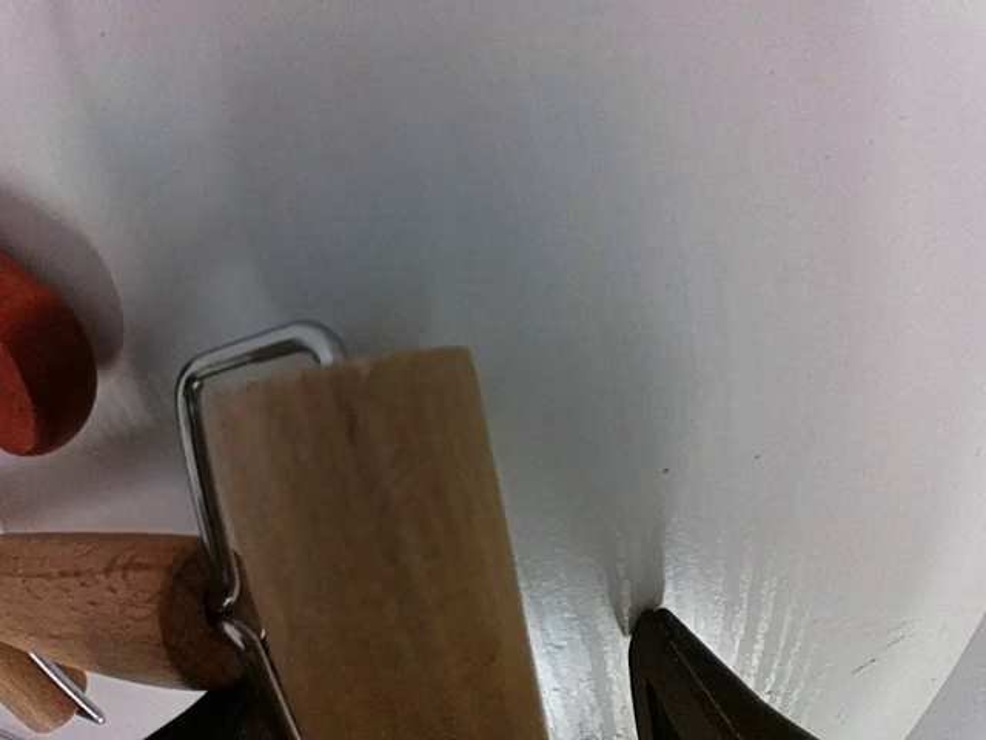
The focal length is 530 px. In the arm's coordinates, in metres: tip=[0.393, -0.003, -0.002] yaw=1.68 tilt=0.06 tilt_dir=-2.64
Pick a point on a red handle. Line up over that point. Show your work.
Red handle: pixel (46, 350)
Going straight down, the gripper lands at: (493, 630)
Gap right in the image ~ -0.063 m
Gap up in the image ~ 0.065 m
Image right, in the arm's axes = (cos(yaw), sin(yaw)) = (cos(1.68), sin(1.68)) = (-0.109, 0.994)
Image up, in the arm's axes = (-sin(yaw), cos(yaw)) = (-0.994, -0.109)
Move = gap right * image right + gap up * image up = -0.063 * (-0.109, 0.994) + 0.065 * (-0.994, -0.109) = (-0.058, -0.070) m
Target = tip + move = (0.393, -0.003) + (-0.058, -0.070) = (0.335, -0.073) m
Length of the move = sqrt((-0.058)**2 + (-0.070)**2) = 0.091 m
Lined up to begin with (within 0.02 m)? 0.091 >= 0.02, so no
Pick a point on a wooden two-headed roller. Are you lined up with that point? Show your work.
Wooden two-headed roller: pixel (355, 469)
Going straight down, the gripper lands at: (493, 630)
Gap right in the image ~ -0.015 m
Gap up in the image ~ 0.053 m
Image right, in the arm's axes = (cos(yaw), sin(yaw)) = (cos(1.68), sin(1.68)) = (-0.109, 0.994)
Image up, in the arm's axes = (-sin(yaw), cos(yaw)) = (-0.994, -0.109)
Move = gap right * image right + gap up * image up = -0.015 * (-0.109, 0.994) + 0.053 * (-0.994, -0.109) = (-0.051, -0.021) m
Target = tip + move = (0.393, -0.003) + (-0.051, -0.021) = (0.342, -0.024) m
Length of the move = sqrt((-0.051)**2 + (-0.021)**2) = 0.055 m
Lined up (within 0.02 m)? 0.055 >= 0.02, so no
